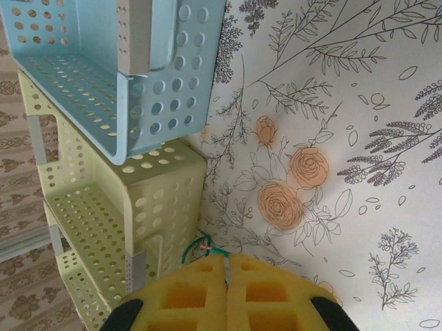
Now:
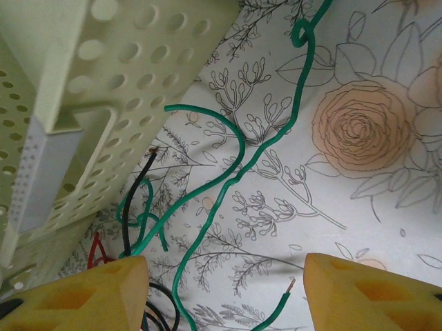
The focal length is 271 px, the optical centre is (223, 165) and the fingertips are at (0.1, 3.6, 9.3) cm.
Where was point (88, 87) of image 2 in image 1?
[144, 230]
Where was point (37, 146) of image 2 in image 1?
[129, 264]
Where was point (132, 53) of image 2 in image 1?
[158, 208]
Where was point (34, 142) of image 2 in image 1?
[128, 262]
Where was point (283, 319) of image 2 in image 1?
out of view
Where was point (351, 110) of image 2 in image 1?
[271, 198]
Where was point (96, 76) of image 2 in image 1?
[146, 224]
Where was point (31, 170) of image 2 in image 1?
[130, 276]
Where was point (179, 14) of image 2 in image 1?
[174, 184]
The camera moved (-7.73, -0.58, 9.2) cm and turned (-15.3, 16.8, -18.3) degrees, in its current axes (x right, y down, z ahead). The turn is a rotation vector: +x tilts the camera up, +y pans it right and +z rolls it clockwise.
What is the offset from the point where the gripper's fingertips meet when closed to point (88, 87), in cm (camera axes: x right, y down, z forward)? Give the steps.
In image 1: (144, 230)
Lens distortion: small
Corrected for the turn = (144, 230) rotated by (15.3, -16.8, 18.3) degrees = (42, 116)
Shift in x = 42 - 88 = -46 px
Pixels from centre = 42 - 223 = -181 px
Depth = (focal length * move right - pixels from centre * move ahead) / shift = (271 * (-7.73) - (-181) * 9.2) / (-46) = (-2094.83 - (-1665.2)) / (-46) = -429.63 / (-46) = 9.3 cm
Right of the camera = (x - centre x) * depth / focal length = (88 - 223) * 9.3 / 271 = -4.6 cm
Down from the camera = (y - centre y) * depth / focal length = (87 - 165) * 9.3 / 271 = -2.7 cm
From the fingertips = (right, down, depth) - fingertips = (-4.6, -2.7, 9.3) - (0.1, 3.6, 9.3) = (-4.7, -6.3, 0.0) cm
Is that point where the fingertips would close? no
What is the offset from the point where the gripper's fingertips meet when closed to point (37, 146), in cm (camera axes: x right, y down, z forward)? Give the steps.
In image 1: (129, 264)
Lens distortion: small
Corrected for the turn = (129, 264) rotated by (15.3, -16.8, 18.3) degrees = (16, 147)
Shift in x = 16 - 37 = -21 px
Pixels from centre = 16 - 223 = -207 px
Depth = (focal length * move right - pixels from centre * move ahead) / shift = (271 * (-7.73) - (-207) * 9.2) / (-21) = (-2094.83 - (-1904.4)) / (-21) = -190.43 / (-21) = 9.1 cm
Right of the camera = (x - centre x) * depth / focal length = (37 - 223) * 9.1 / 271 = -6.2 cm
Down from the camera = (y - centre y) * depth / focal length = (146 - 165) * 9.1 / 271 = -0.6 cm
From the fingertips = (right, down, depth) - fingertips = (-6.2, -0.6, 9.1) - (0.1, 3.6, 9.3) = (-6.3, -4.2, -0.2) cm
Is that point where the fingertips would close? no
